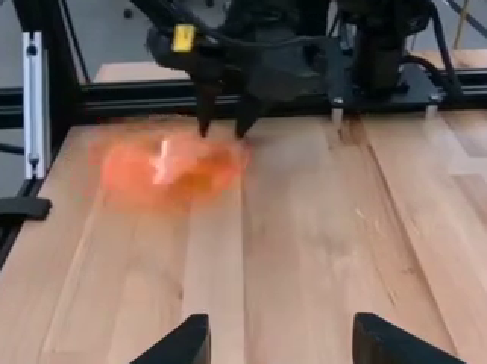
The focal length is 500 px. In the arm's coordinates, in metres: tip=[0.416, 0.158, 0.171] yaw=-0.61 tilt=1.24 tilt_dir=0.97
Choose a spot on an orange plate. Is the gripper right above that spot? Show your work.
Orange plate: pixel (158, 166)
Spot straight below the gripper: below the picture
Offset right in the picture ≈ -0.102 m
Offset up in the picture ≈ 0.354 m
Picture right, in the arm's axes = (cos(yaw), sin(yaw)) = (cos(-0.61), sin(-0.61)) = (0.820, -0.573)
Picture up, in the arm's axes = (-sin(yaw), cos(yaw)) = (0.573, 0.820)
Move = offset right * picture right + offset up * picture up = -0.102 * (0.820, -0.573) + 0.354 * (0.573, 0.820) = (0.119, 0.349) m
Goal = tip + move = (0.416, 0.158) + (0.119, 0.349) = (0.535, 0.507) m
Length of the move = sqrt(0.119^2 + 0.349^2) = 0.369 m
Lined up (within 0.02 m)? 0.369 >= 0.02, so no
